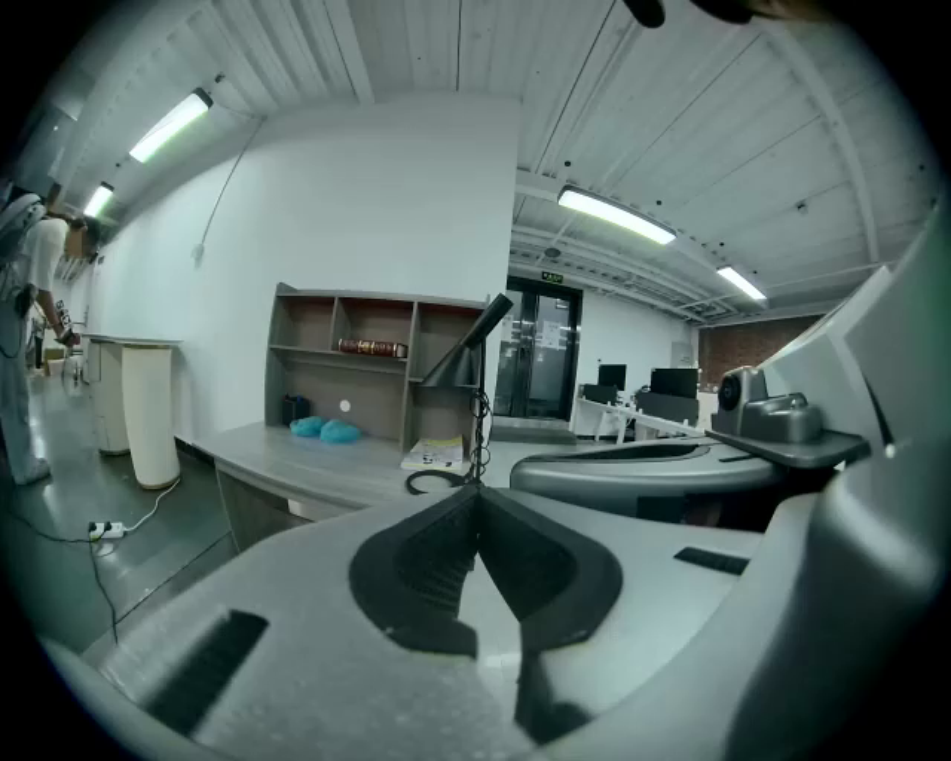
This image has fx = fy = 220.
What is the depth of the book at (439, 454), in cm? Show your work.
Actual size ~ 19.8 cm
Opposite edges: (406, 454), (462, 454)
Size in the image = 462 - 406 = 56 px
Distance from the camera = focal length * actual size / size in the image = 220 * 19.8 / 56 = 77.8 cm
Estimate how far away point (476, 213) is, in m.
0.901
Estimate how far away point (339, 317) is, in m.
0.765
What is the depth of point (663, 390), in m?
2.003
